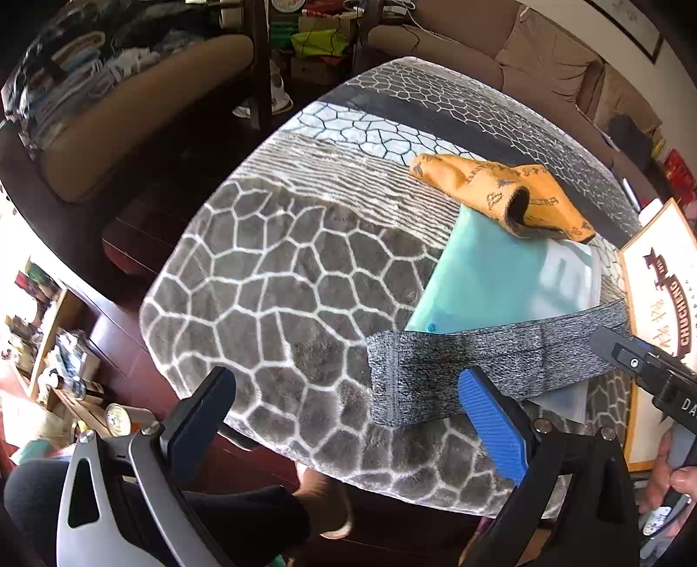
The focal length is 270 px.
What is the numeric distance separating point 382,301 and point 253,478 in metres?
0.509

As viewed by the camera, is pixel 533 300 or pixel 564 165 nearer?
pixel 533 300

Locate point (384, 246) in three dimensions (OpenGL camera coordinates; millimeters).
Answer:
(27, 28, -204)

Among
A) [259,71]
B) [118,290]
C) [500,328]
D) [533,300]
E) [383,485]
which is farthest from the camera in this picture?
[259,71]

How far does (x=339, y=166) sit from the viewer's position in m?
0.243

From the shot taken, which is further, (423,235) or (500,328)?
(423,235)

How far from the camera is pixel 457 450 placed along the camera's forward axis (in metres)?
0.139

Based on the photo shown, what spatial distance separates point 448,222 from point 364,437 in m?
0.185

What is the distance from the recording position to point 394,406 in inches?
4.97

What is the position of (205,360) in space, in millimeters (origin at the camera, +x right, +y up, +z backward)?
(-90, -48, -148)

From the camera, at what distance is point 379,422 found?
129 millimetres

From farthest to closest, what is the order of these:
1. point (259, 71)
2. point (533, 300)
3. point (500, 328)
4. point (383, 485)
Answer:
point (259, 71) > point (533, 300) > point (500, 328) > point (383, 485)

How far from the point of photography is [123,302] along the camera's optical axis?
0.542 meters

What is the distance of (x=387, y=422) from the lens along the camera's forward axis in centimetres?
12.5

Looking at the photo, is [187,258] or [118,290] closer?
[187,258]

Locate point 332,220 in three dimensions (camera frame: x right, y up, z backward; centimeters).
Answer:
(-1.3, 5.0, -21.0)

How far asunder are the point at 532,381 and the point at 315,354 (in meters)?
0.145

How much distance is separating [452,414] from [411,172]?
0.217m

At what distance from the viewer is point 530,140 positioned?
0.373 metres

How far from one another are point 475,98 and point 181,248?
23.10 inches

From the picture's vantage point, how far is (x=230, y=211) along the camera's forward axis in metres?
0.203

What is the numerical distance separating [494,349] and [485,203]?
10.3 cm

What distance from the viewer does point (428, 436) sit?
14.2 cm
